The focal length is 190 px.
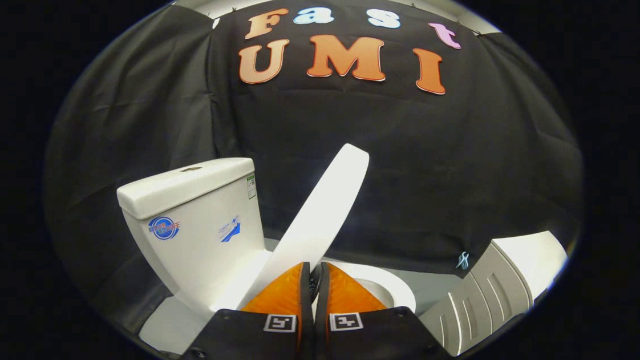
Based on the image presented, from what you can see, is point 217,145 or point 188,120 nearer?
point 188,120

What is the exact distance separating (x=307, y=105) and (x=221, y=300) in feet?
3.47

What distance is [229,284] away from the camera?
0.39 metres

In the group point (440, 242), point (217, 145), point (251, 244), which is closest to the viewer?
point (251, 244)

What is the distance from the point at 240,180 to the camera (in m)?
0.48

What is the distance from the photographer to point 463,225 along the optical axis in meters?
0.92

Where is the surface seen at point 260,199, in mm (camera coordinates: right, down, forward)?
(-421, 154, 1269)

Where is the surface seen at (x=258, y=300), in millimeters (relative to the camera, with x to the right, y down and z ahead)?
(-35, 79, 82)

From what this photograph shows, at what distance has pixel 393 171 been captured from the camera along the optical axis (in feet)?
3.15

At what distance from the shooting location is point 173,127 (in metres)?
0.82

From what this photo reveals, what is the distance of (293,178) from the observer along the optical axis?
1134 mm

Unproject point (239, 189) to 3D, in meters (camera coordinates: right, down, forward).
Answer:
(-0.215, 0.026, 0.471)

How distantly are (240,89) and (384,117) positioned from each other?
36.54 inches

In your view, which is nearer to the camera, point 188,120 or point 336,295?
point 336,295

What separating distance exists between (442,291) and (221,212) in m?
1.40

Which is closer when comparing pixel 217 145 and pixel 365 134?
pixel 365 134

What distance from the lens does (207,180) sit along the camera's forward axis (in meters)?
0.34

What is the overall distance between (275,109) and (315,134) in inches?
12.05

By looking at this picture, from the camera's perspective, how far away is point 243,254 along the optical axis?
47.7 cm

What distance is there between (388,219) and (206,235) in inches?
39.16

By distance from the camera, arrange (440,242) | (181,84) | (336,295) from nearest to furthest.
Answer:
1. (336,295)
2. (181,84)
3. (440,242)

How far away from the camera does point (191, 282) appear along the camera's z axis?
270mm

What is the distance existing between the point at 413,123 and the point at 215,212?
0.96 meters
